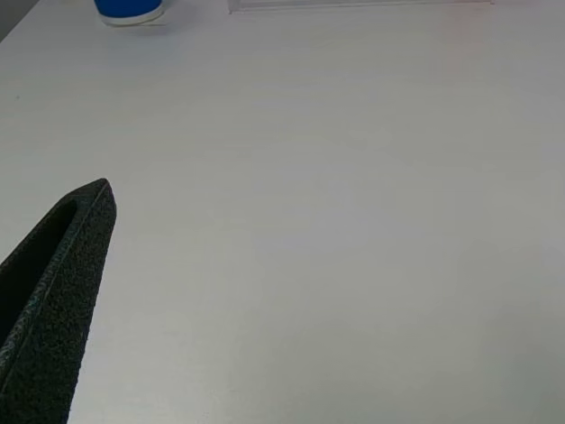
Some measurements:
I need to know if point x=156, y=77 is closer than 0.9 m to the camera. yes
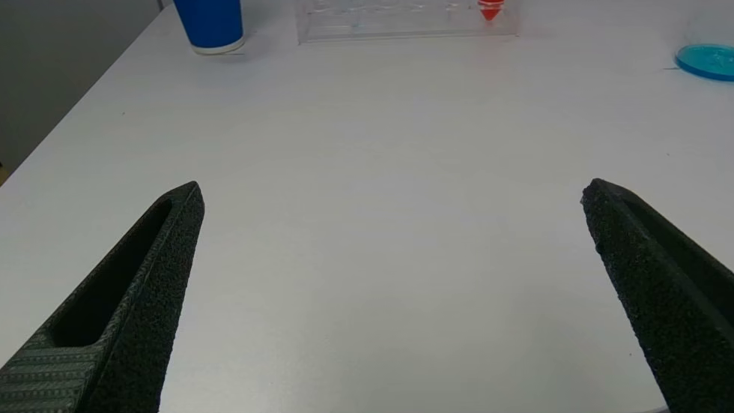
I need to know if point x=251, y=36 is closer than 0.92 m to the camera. yes
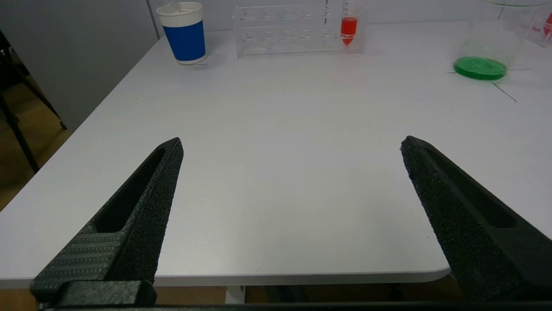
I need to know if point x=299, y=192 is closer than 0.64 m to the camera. yes
